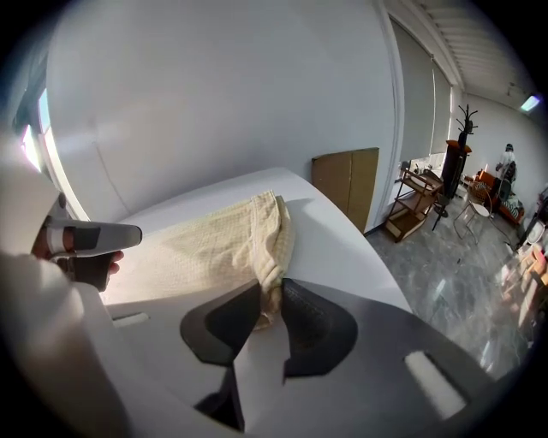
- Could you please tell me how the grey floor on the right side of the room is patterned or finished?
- Shiny, with a marbled look
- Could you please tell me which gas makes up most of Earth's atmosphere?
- Nitrogen
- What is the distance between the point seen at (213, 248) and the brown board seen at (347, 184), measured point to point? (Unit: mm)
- about 884 millimetres
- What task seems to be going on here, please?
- Handling or folding a cloth
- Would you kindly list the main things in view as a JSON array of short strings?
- ["gripper jaws", "cream cloth", "white table", "white wall", "brown board", "wooden shelf", "coat stand", "chair", "grey floor"]
